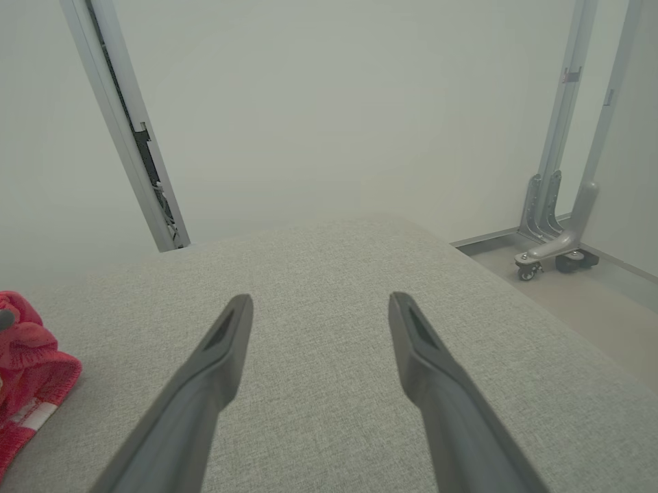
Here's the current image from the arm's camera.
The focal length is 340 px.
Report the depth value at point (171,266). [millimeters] 402
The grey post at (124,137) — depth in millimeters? 628
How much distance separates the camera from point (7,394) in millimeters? 184
